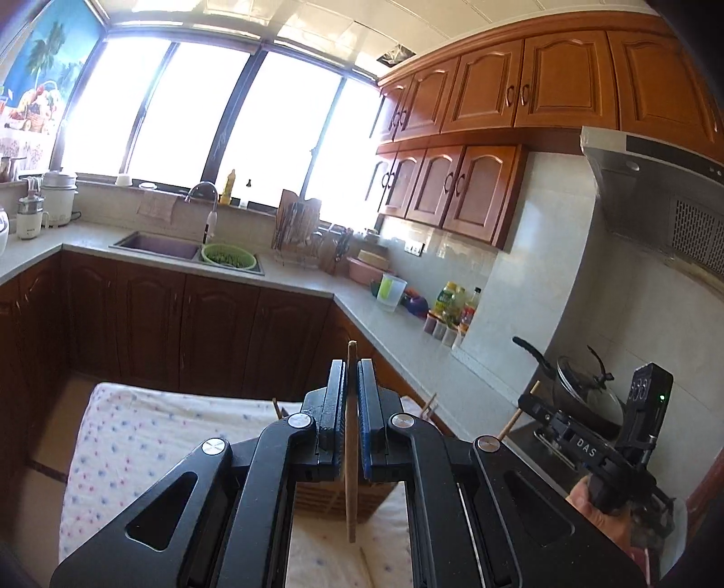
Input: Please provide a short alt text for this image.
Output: A dark gripper holds a slender wooden stick in a bright kitchen with wooden cabinets.
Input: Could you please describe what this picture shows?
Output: The picture shows a kitchen with wooden cabinets, a long pale counter and bright windows, seen from behind a dark gripper holding a thin wooden stick above a cloth-covered surface, while a hand holds another device at the right.
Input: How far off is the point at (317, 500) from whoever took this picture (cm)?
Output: Approximately 31.7 cm.
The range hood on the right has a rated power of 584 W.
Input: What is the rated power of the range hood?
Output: 584 W
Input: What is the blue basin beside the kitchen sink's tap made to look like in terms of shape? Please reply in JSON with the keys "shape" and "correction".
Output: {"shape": "round", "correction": "The basin beside the tap is green, not blue."}
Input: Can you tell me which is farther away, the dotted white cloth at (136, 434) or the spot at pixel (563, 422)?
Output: The dotted white cloth at (136, 434).
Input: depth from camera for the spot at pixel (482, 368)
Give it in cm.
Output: Approximately 92.7 cm.
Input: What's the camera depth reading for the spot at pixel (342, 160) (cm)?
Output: Approximately 188.8 cm.
